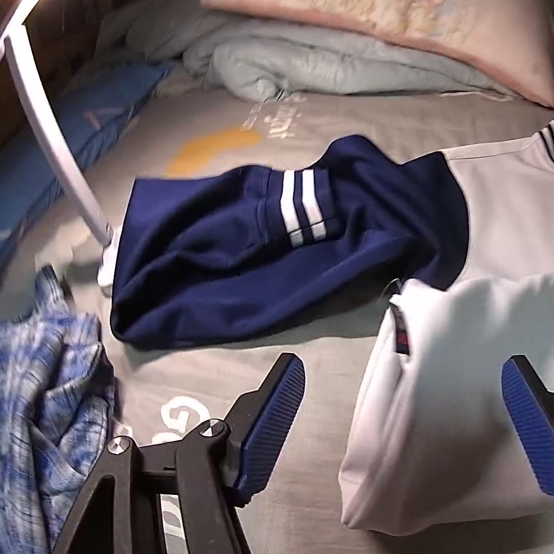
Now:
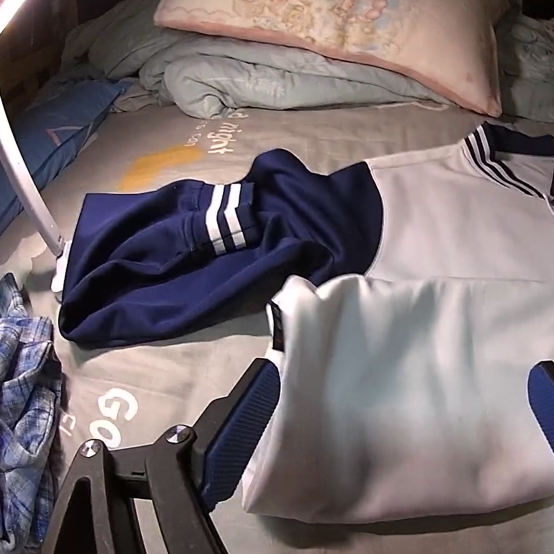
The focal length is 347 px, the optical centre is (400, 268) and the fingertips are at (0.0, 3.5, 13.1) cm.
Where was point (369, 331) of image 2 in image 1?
[497, 332]
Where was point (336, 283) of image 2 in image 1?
[463, 283]
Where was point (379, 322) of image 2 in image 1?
[504, 322]
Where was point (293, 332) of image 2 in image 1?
[421, 334]
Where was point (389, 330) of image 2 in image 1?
[506, 330]
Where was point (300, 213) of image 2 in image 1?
[383, 203]
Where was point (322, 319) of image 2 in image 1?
[454, 320]
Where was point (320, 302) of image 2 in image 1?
[452, 303]
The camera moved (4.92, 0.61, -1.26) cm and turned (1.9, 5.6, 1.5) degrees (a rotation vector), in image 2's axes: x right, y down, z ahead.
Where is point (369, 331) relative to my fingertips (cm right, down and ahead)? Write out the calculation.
Match in image 1: (497, 332)
Lens distortion: small
Without the rotation = (497, 332) rotated by (-1.9, -5.6, -1.5) degrees = (464, 340)
Disparity in x = 464 − 369 = 95 px
Pixels from centre = 464 − 400 = 64 px
Depth = (focal length × move right − pixels from centre × move ahead) ÷ disparity = (347 × 4.92 − 64 × (-1.26)) ÷ 95 = (1707.24 − (-80.64)) ÷ 95 = 1787.88 ÷ 95 = 18.8 cm
Right of the camera = (x − centre x) × depth ÷ focal length = (369 − 400) × 18.8 ÷ 347 = -1.7 cm
Down from the camera = (y − centre y) × depth ÷ focal length = (331 − 268) × 18.8 ÷ 347 = 3.4 cm
From the fingertips = (right, down, depth) − fingertips = (-1.7, 3.4, 18.8) − (0.0, 3.5, 13.1) = (-1.7, -0.1, 5.7) cm
Would the fingertips close on that exact spot? no
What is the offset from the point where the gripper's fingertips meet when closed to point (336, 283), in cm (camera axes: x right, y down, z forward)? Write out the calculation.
Match in image 1: (463, 283)
Lens distortion: small
Without the rotation = (463, 283) rotated by (-1.9, -5.6, -1.5) degrees = (429, 293)
Disparity in x = 429 − 336 = 93 px
Pixels from centre = 429 − 400 = 29 px
Depth = (focal length × move right − pixels from centre × move ahead) ÷ disparity = (347 × 4.92 − 29 × (-1.26)) ÷ 93 = (1707.24 − (-36.54)) ÷ 93 = 1743.78 ÷ 93 = 18.8 cm
Right of the camera = (x − centre x) × depth ÷ focal length = (336 − 400) × 18.8 ÷ 347 = -3.5 cm
Down from the camera = (y − centre y) × depth ÷ focal length = (283 − 268) × 18.8 ÷ 347 = 0.8 cm
From the fingertips = (right, down, depth) − fingertips = (-3.5, 0.8, 18.8) − (0.0, 3.5, 13.1) = (-3.5, -2.7, 5.7) cm
Would the fingertips close on that exact spot? no
